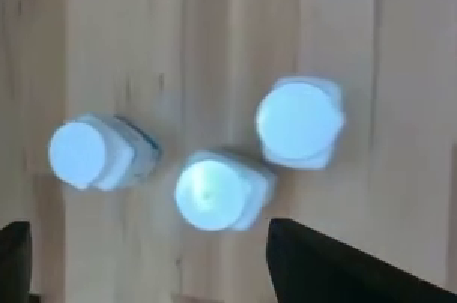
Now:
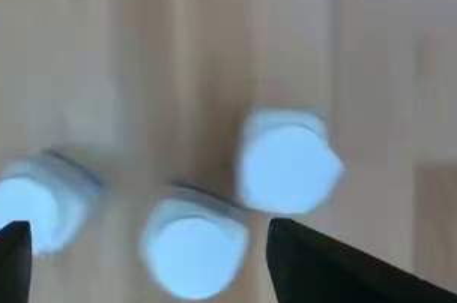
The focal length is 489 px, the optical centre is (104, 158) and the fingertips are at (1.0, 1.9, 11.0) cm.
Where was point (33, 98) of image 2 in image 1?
[108, 72]
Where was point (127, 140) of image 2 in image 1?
[183, 109]
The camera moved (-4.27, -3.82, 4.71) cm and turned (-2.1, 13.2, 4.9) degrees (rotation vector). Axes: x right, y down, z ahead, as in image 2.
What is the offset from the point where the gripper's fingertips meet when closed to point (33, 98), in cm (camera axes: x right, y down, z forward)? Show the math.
Same point in image 1: (108, 72)
Lens distortion: small
With the camera's turn undone = (108, 72) rotated by (2.1, -13.2, -4.9) degrees = (-15, 56)
Parallax in x = -15 - 33 = -48 px
Pixels from centre = -15 - 104 = -119 px
Depth = (focal length · move right - pixels from centre · move ahead) / parallax = (489 · (-4.27) - (-119) · 4.71) / (-48) = (-2088.03 - (-560.49)) / (-48) = -1527.54 / (-48) = 31.8 cm
Right of the camera = (x - centre x) · depth / focal length = (33 - 104) · 31.8 / 489 = -4.6 cm
Down from the camera = (y - centre y) · depth / focal length = (98 - 158) · 31.8 / 489 = -3.9 cm
From the fingertips = (right, down, depth) - fingertips = (-4.6, -3.9, 31.8) - (1.0, 1.9, 11.0) = (-5.6, -5.8, 20.8) cm
Would closing now pinch that exact spot? no
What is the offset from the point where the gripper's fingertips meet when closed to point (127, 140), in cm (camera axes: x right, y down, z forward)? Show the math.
Same point in image 1: (183, 109)
Lens distortion: small
With the camera's turn undone = (183, 109) rotated by (2.1, -13.2, -4.9) degrees = (65, 90)
Parallax in x = 65 - 127 = -62 px
Pixels from centre = 65 - 104 = -39 px
Depth = (focal length · move right - pixels from centre · move ahead) / parallax = (489 · (-4.27) - (-39) · 4.71) / (-62) = (-2088.03 - (-183.69)) / (-62) = -1904.34 / (-62) = 30.7 cm
Right of the camera = (x - centre x) · depth / focal length = (127 - 104) · 30.7 / 489 = 1.4 cm
Down from the camera = (y - centre y) · depth / focal length = (140 - 158) · 30.7 / 489 = -1.1 cm
From the fingertips = (right, down, depth) - fingertips = (1.4, -1.1, 30.7) - (1.0, 1.9, 11.0) = (0.4, -3.0, 19.7) cm
Would closing now pinch that exact spot? no
